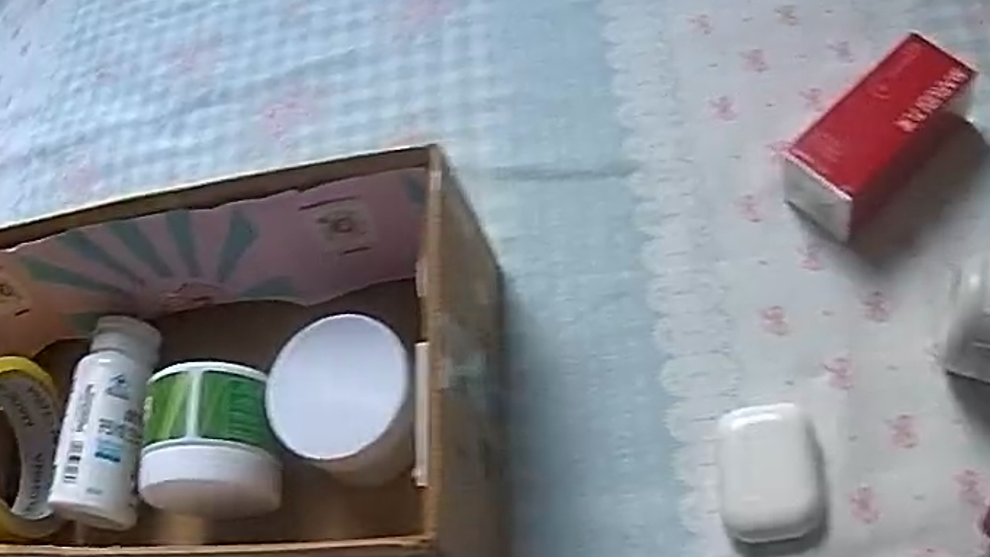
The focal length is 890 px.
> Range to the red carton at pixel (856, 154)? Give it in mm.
394 millimeters.
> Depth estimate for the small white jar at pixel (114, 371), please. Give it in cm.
41 centimeters.
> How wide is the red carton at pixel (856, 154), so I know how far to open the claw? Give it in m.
0.05 meters.
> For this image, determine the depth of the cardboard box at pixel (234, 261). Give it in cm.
41 centimeters.
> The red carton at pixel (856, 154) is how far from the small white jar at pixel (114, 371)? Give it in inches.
15 inches.
